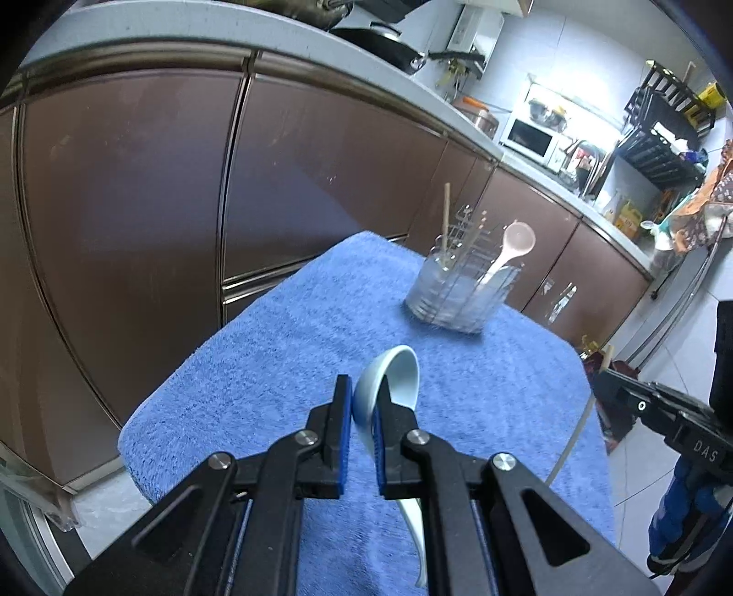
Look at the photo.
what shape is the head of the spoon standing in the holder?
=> It's a rounded oval.
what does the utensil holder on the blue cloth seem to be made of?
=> metal wire, with a clear or pale body
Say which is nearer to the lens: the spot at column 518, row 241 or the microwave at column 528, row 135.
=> spot at column 518, row 241
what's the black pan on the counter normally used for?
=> frying or cooking food
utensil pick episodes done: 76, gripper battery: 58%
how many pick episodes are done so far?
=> 76 episodes
